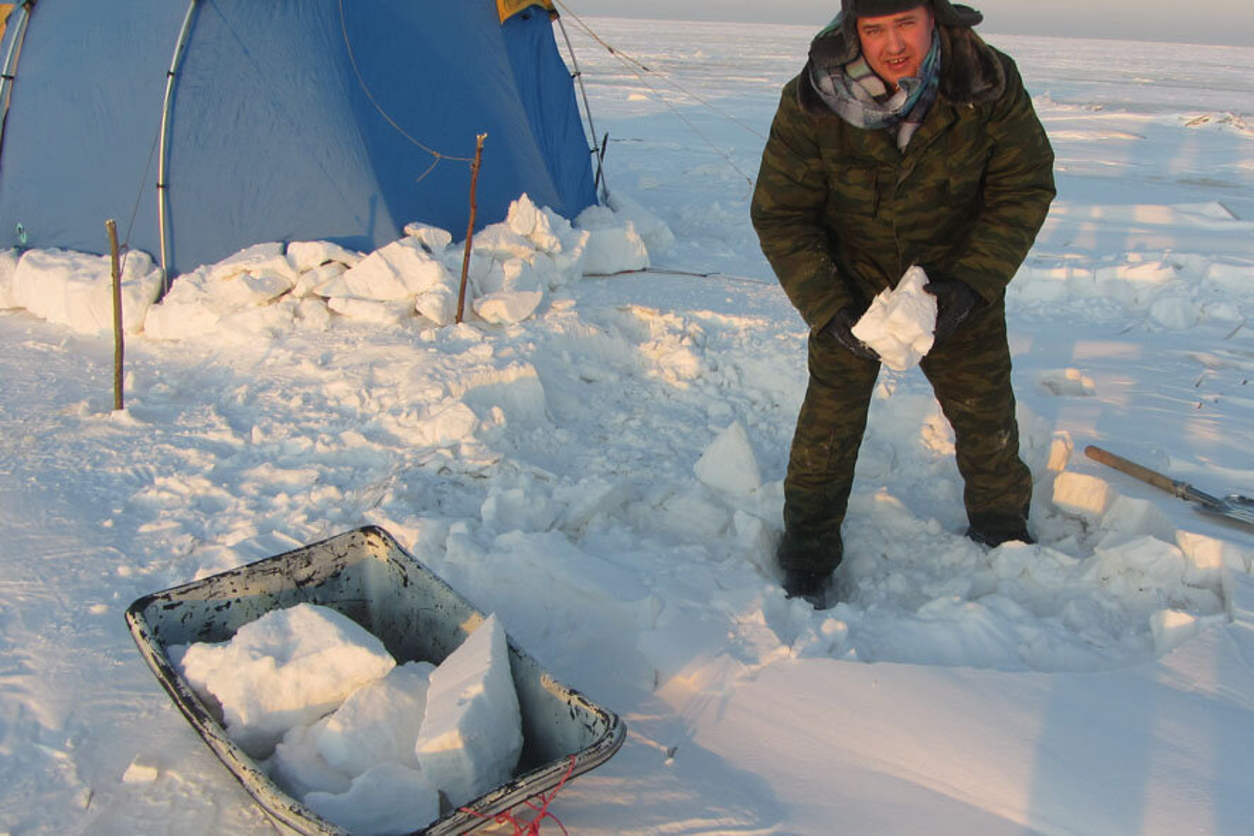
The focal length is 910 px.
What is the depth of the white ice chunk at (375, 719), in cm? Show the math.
Edge pixels: (318, 723), (422, 722)
True span: about 22.3 cm
Apparent span = sqrt((422 - 318)^2 + (723 - 722)^2) = 104 px
Depth = focal length * true span / apparent span = 910 * 22.3 / 104 = 195.1 cm
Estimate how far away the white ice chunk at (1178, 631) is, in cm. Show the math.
Edge pixels: (1149, 629), (1199, 629)
True span: about 13.4 cm
Apparent span = 1199 - 1149 = 50 px
Depth = focal length * true span / apparent span = 910 * 13.4 / 50 = 243.9 cm
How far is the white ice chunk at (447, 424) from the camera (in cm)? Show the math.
Edge pixels: (424, 426), (479, 425)
True span: about 22.8 cm
Apparent span = sqrt((479 - 424)^2 + (426 - 425)^2) = 55 px
Depth = focal length * true span / apparent span = 910 * 22.8 / 55 = 377.2 cm
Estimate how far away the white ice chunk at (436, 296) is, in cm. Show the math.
Edge pixels: (443, 272), (443, 326)
True span: about 29.4 cm
Apparent span = 326 - 272 = 54 px
Depth = focal length * true span / apparent span = 910 * 29.4 / 54 = 495.4 cm
